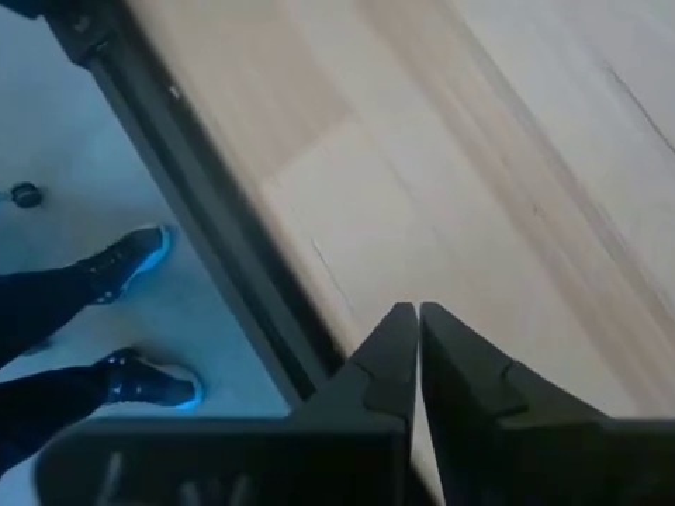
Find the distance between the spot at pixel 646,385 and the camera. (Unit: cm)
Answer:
12.9 centimetres
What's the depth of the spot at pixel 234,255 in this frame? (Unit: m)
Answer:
0.171 metres
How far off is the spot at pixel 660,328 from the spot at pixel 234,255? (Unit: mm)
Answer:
142 millimetres
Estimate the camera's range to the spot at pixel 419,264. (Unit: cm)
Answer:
15.1 centimetres
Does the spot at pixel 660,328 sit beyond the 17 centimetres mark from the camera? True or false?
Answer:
false
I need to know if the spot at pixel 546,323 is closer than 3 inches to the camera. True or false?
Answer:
false
